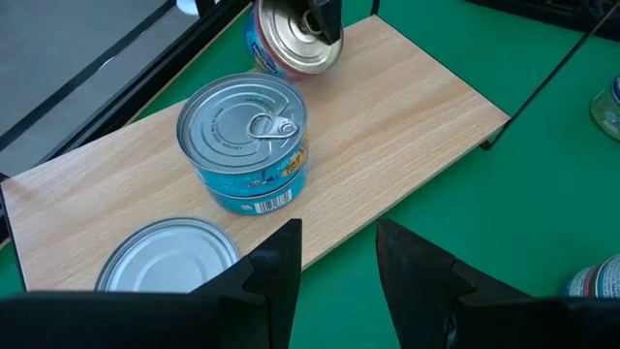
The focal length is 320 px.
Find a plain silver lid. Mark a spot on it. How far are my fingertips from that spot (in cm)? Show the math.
Where the fingertips would meet: pixel (341, 232), depth ≈ 11.0 cm
Plain silver lid: pixel (170, 257), depth ≈ 19.0 cm
Forward = object depth - fingertip depth = 19.0 - 11.0 = 8.0 cm
Right of the fingertips ≈ -9.6 cm
Down from the fingertips ≈ 2.9 cm
Total distance = √(forward² + right² + down²) = √(8.0² + (-9.6)² + 2.9²) = 12.8 cm
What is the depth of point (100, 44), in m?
1.58
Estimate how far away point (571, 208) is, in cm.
29.6
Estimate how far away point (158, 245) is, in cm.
19.4
